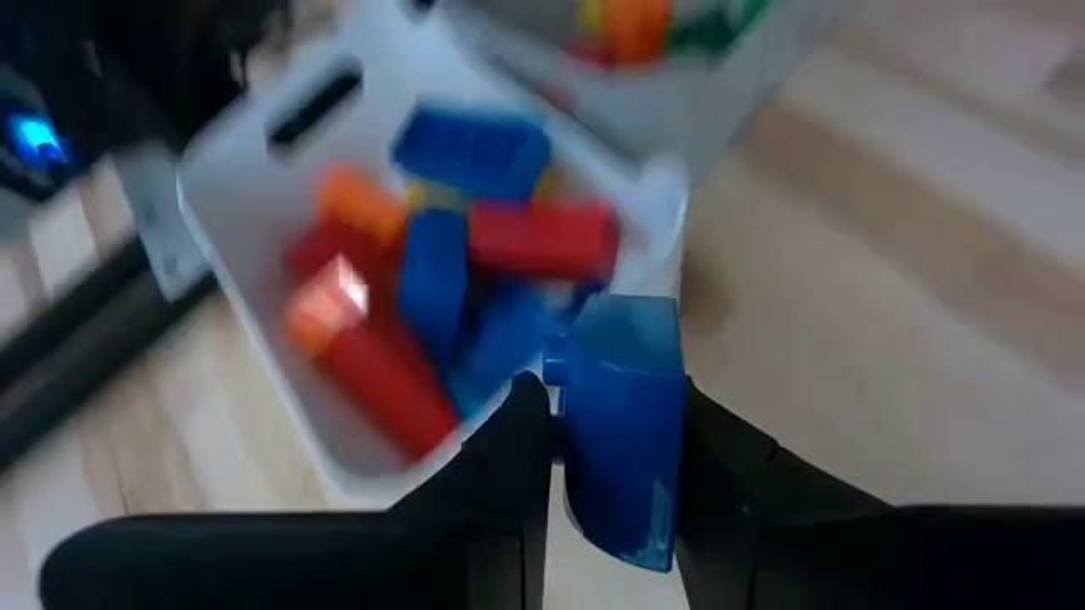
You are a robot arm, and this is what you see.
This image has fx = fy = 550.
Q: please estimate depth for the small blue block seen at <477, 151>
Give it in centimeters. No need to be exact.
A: around 23 cm
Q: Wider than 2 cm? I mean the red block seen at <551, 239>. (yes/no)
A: yes
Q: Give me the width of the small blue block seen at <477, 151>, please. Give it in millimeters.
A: around 37 mm
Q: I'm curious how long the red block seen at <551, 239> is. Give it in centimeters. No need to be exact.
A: around 6 cm
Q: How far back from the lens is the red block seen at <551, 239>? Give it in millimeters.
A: around 227 mm
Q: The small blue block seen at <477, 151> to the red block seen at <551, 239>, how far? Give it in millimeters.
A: around 48 mm
